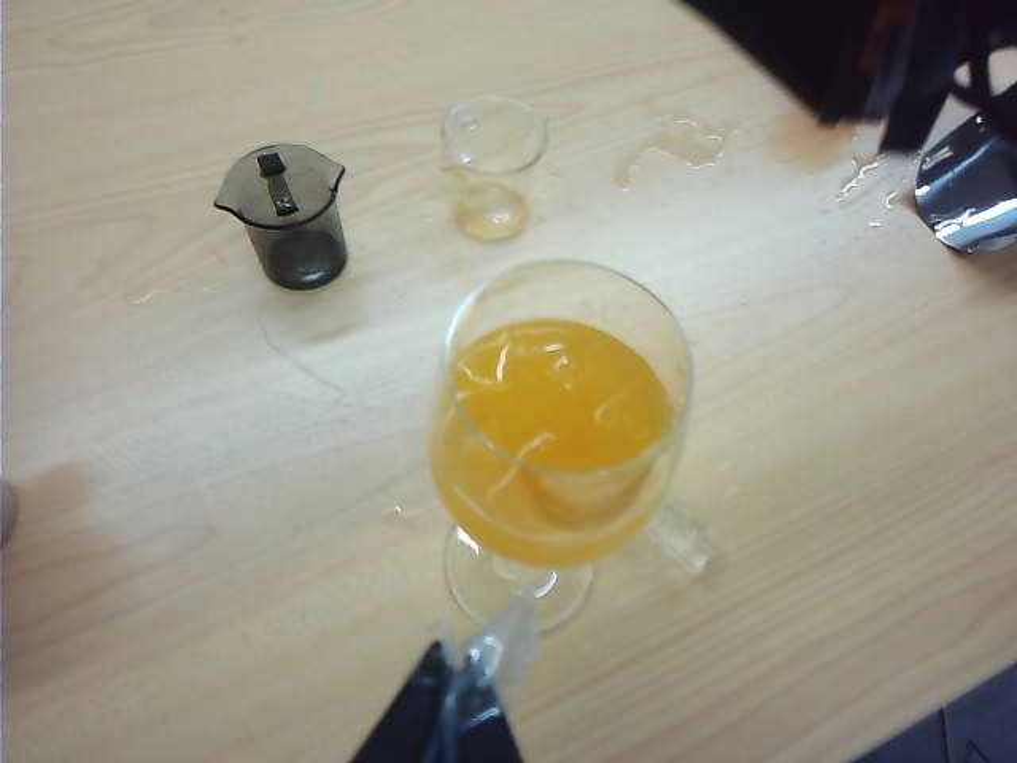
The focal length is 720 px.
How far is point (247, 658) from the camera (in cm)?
32.9
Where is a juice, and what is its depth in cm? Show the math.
Pixel: (552, 409)
Endpoints: (522, 559), (585, 325)
Apparent span = sqrt((585 - 522)^2 + (559 - 325)^2) = 242 px
True span ≈ 7.4 cm
Depth = focal length * true span / apparent span = 720 * 7.4 / 242 = 22.0 cm
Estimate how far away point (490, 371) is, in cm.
21.0
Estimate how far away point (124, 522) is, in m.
0.35
